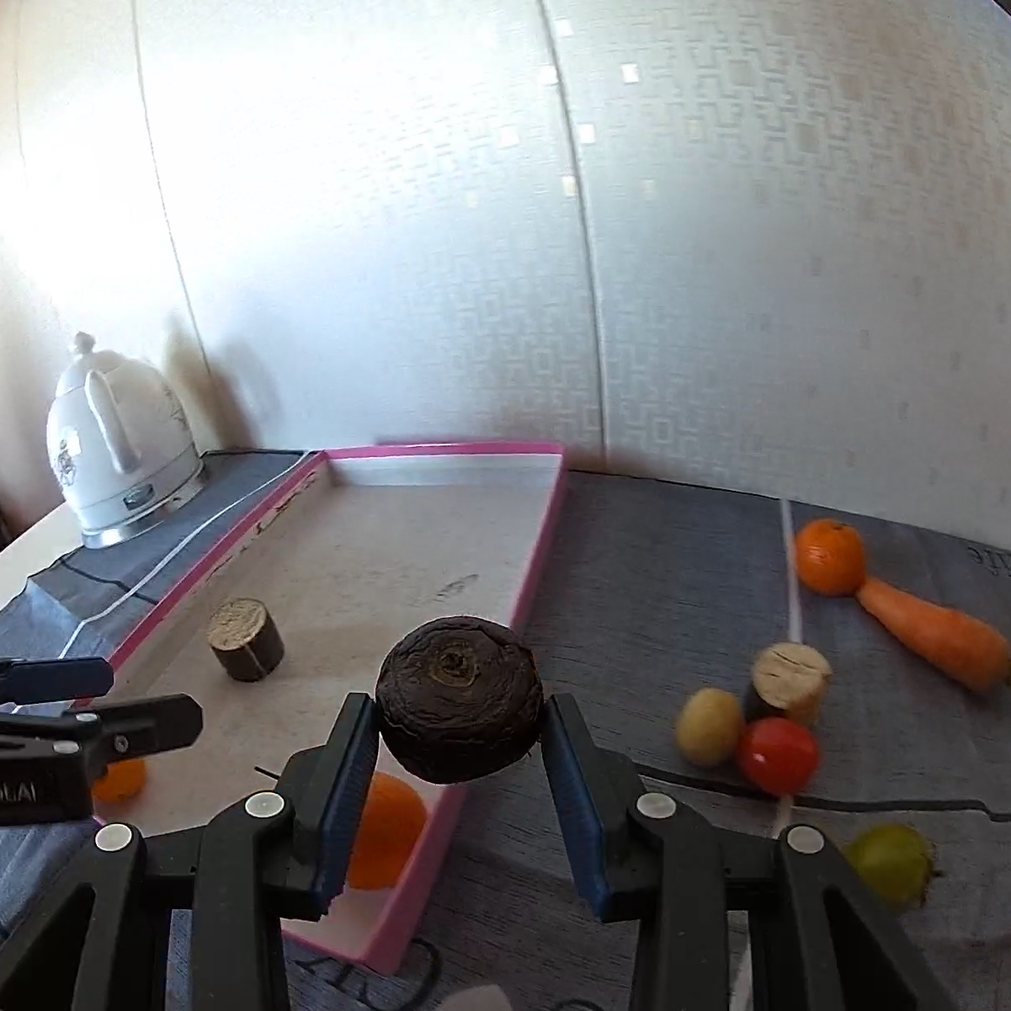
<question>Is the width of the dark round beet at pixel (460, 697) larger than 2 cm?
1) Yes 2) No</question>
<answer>1</answer>
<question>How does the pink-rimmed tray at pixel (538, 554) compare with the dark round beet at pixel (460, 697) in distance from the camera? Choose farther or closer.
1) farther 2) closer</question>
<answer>1</answer>
